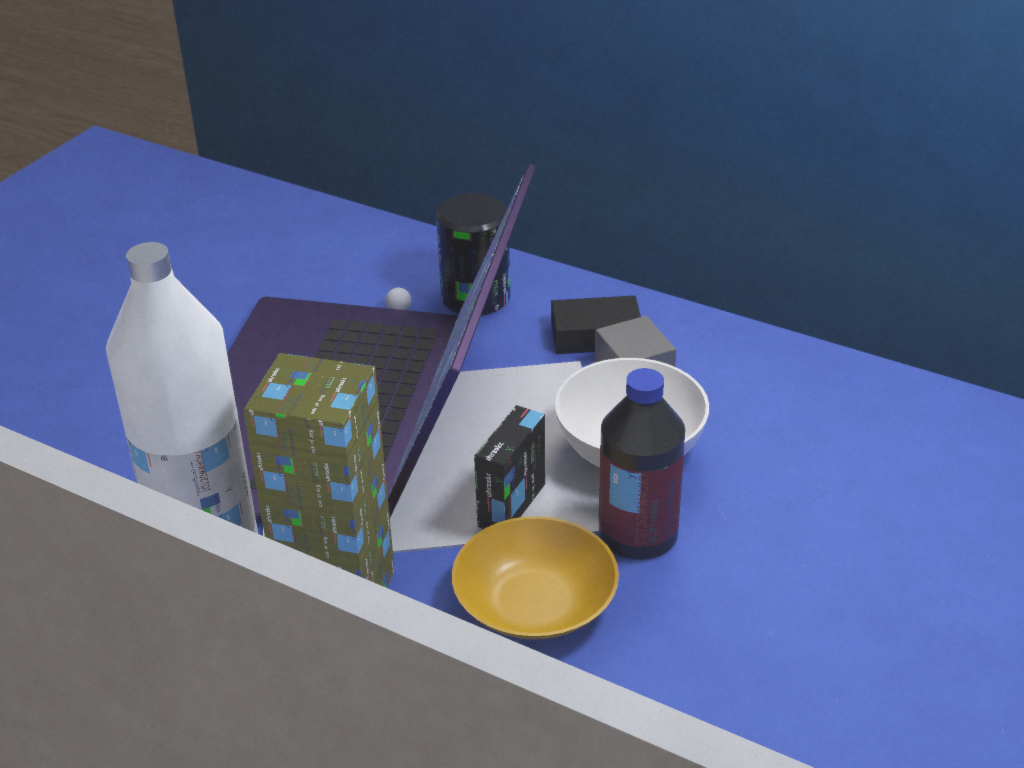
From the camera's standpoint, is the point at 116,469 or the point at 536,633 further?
the point at 116,469

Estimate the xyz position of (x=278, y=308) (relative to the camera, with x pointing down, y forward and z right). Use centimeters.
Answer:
(-7.9, 152.2, -24.4)

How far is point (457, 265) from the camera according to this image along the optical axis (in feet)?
4.887

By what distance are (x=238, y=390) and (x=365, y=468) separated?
0.343 m

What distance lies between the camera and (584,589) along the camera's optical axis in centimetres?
120.5

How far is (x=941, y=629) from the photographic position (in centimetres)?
117.1

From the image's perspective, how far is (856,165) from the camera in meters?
1.572

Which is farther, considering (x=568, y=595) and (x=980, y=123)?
(x=980, y=123)

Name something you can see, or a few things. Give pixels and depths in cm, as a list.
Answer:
- box (510, 467): 122.6 cm

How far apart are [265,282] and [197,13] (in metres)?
0.549

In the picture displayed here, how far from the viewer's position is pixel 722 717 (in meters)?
1.106

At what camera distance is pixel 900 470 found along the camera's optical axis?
52.13 inches

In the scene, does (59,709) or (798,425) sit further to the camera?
(798,425)

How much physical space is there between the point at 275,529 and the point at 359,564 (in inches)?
2.78

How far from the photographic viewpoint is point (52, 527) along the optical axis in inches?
28.50

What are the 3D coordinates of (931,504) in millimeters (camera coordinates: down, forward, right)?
(106, 1288, 370)

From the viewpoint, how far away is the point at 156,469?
1132 mm

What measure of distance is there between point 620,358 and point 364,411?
0.355 m
